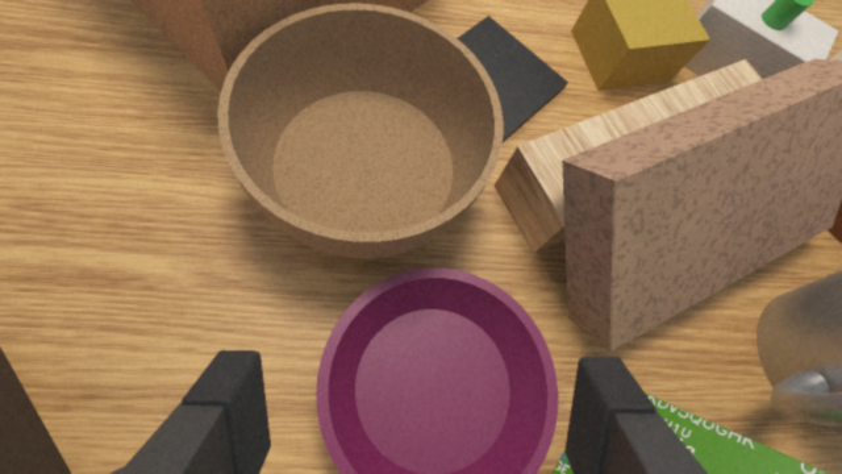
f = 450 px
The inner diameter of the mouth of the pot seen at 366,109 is 10 centimeters.
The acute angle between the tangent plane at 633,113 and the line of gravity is 90°.
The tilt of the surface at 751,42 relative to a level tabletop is 90°.
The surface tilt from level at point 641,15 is 0°.
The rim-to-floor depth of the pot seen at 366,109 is 4 centimeters.
